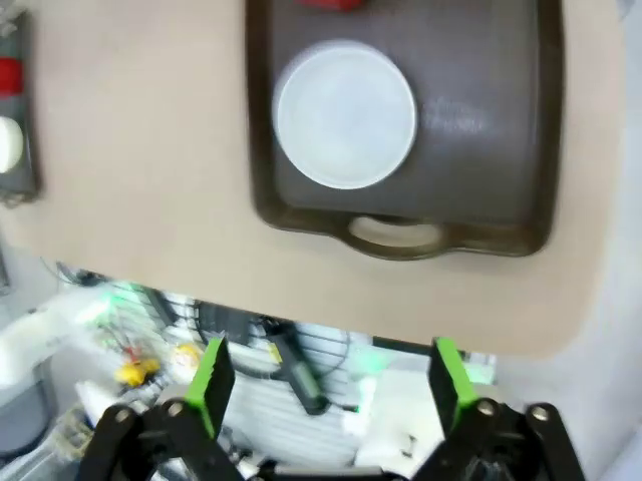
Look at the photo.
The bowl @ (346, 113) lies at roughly 12.6 inches from the camera.
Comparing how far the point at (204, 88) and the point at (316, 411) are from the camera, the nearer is the point at (204, 88).
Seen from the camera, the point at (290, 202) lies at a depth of 14.9 inches.
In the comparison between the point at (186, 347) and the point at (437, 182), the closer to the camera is the point at (437, 182).
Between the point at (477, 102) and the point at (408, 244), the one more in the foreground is the point at (477, 102).
